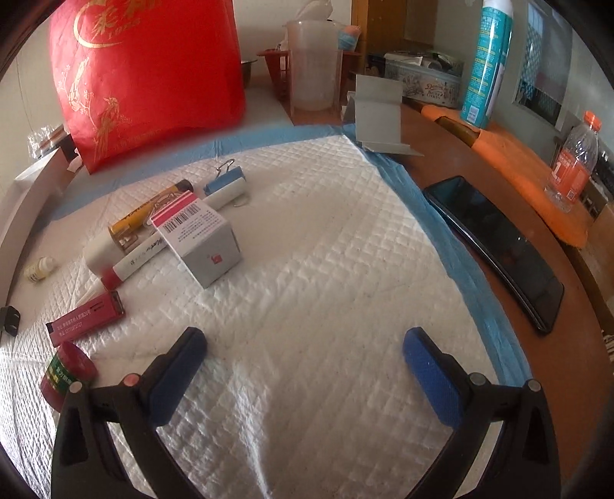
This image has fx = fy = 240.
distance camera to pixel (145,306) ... 0.119 m
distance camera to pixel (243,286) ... 0.129 m
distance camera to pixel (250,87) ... 0.426 m
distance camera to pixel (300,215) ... 0.163 m
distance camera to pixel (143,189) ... 0.193 m
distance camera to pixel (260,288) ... 0.129 m
